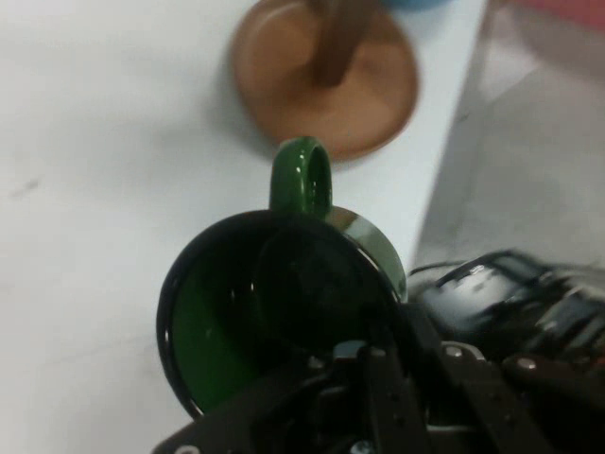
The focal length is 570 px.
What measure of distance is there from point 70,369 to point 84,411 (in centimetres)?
2.9

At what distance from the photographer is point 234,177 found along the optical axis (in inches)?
17.05

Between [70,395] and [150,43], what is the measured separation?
0.27 meters

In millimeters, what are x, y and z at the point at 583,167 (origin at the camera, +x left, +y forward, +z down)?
(-554, 1140, -116)

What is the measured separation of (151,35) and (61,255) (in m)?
0.19

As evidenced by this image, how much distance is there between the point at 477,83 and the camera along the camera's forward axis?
1165 millimetres

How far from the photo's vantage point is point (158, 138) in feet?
1.42

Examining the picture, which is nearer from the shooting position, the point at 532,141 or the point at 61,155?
the point at 61,155

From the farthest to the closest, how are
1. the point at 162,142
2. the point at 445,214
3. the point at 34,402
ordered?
the point at 445,214, the point at 162,142, the point at 34,402

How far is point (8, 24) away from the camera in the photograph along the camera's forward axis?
1.453 feet

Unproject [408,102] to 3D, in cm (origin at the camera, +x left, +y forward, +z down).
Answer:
(-8.5, 45.9, -9.9)

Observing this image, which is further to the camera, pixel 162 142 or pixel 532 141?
pixel 532 141

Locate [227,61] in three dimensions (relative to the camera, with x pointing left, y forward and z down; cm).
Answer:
(6.0, 45.8, -13.1)

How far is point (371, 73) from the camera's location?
460 millimetres

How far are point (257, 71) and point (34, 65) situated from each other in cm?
16.8

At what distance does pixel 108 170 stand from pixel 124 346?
0.421ft

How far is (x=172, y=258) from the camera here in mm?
411

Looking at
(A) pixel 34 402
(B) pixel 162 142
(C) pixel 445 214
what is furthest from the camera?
(C) pixel 445 214

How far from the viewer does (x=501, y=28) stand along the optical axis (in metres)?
1.22

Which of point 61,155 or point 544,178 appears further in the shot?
point 544,178

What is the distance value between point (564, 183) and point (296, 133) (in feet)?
2.82

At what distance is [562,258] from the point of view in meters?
1.09

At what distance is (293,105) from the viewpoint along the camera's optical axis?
444mm
